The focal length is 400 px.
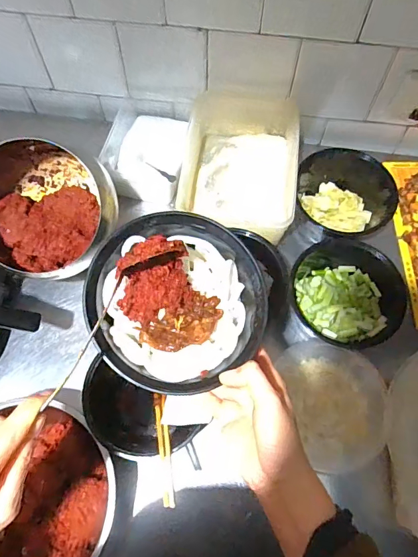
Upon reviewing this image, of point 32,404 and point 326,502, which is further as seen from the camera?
point 326,502

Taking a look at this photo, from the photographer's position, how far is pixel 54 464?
53.5cm

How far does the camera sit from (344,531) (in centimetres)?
32.6

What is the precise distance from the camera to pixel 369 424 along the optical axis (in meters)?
0.540

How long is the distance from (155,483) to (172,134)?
24.85 inches

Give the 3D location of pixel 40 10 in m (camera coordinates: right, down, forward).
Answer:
(-0.279, -0.444, 0.667)

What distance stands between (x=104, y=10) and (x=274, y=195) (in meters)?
0.417

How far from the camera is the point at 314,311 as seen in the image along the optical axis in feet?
2.072

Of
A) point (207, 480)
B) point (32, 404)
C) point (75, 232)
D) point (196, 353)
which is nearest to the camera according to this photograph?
point (32, 404)

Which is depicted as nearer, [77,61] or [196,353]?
[196,353]

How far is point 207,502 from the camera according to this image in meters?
0.561

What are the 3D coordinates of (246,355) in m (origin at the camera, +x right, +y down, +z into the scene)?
(0.035, 0.071, 0.374)

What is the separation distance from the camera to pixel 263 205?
29.46 inches

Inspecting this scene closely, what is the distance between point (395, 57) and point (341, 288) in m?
0.386

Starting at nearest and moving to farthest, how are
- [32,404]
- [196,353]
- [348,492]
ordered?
[32,404], [196,353], [348,492]

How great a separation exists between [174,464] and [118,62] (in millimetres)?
689

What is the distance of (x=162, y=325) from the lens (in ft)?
1.243

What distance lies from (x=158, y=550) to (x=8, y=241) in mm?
511

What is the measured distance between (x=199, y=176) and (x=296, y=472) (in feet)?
1.871

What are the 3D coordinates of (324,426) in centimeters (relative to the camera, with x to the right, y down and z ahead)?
(16.2, 20.7, 56.2)

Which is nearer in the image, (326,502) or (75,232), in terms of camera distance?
(326,502)

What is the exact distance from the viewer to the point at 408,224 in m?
0.747

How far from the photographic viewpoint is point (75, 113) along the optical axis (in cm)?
85.8
